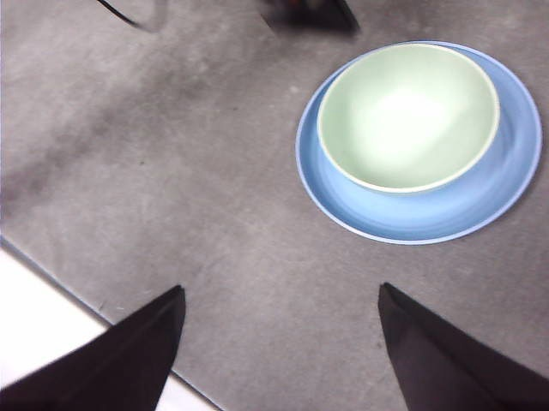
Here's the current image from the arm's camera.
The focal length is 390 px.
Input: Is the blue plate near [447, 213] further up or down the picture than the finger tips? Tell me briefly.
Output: The blue plate near [447, 213] is further up in the picture.
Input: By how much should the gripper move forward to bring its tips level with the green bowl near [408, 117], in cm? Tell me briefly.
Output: 27.3 centimeters or so.
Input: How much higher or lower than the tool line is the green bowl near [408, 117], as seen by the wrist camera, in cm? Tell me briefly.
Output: A correction of 1.5 centimeters up.
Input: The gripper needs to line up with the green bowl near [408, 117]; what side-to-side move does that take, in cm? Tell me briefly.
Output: Something like 12.2 centimeters right.
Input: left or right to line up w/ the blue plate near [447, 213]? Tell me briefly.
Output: From what I can see, right.
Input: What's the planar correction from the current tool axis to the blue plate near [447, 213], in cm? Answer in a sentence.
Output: It's 13.8 centimeters right and 5.3 centimeters down in the gripper's frame.
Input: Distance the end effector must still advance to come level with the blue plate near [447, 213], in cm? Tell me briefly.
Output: 19.5 centimeters forward.
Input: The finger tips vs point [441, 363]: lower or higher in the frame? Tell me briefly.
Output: In the frame, the finger tips appear higher than point [441, 363].
